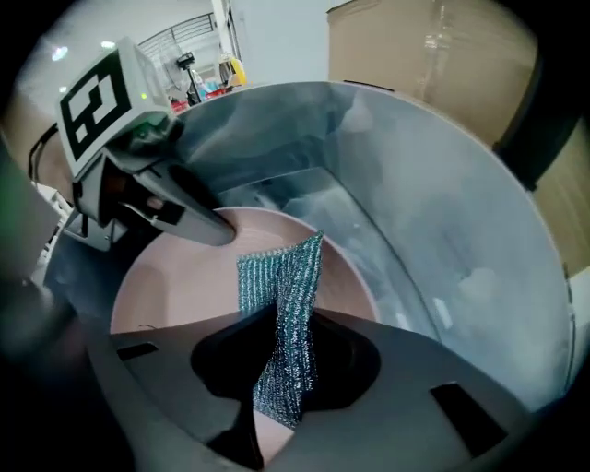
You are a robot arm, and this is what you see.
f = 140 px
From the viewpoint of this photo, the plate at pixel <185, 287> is 4.8 inches away.
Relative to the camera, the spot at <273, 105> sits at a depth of 5.0 inches.
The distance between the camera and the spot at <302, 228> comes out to 4.7 inches.
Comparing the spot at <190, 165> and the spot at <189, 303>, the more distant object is the spot at <190, 165>.
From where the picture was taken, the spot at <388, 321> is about 4.1 inches away.
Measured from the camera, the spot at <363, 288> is 3.7 inches away.
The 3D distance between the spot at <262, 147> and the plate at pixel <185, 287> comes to 7.5 inches.
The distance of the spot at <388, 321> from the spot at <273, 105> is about 10.2 inches.
